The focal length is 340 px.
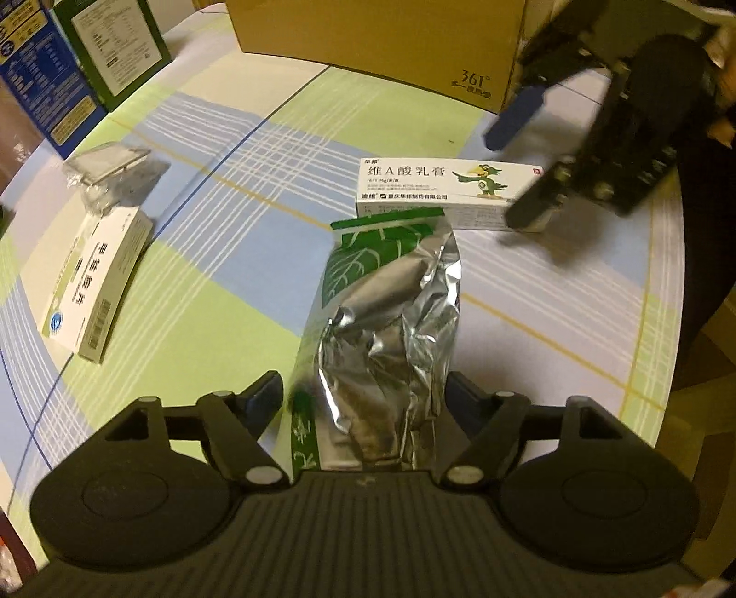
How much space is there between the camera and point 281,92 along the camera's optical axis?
29.5 centimetres

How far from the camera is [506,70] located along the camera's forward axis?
215 millimetres

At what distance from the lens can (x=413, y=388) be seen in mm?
118

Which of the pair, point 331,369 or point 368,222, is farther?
point 368,222

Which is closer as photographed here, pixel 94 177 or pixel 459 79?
pixel 94 177

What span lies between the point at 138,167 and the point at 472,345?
0.959 ft

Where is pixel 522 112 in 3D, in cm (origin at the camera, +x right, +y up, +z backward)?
(9.7, 11.2, -17.5)

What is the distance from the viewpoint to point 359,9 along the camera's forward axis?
0.226m

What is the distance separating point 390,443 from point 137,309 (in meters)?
0.204

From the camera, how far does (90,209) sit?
0.207 meters

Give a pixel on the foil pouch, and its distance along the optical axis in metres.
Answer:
(391, 331), 0.126 metres

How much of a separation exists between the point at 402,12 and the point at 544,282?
0.240 m

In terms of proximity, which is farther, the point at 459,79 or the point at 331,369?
the point at 459,79

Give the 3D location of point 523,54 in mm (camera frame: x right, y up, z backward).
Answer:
(104, 157, -167)

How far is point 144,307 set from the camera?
21.0 cm

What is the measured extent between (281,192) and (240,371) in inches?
5.17

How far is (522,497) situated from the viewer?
0.168ft

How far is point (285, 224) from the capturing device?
0.745 ft
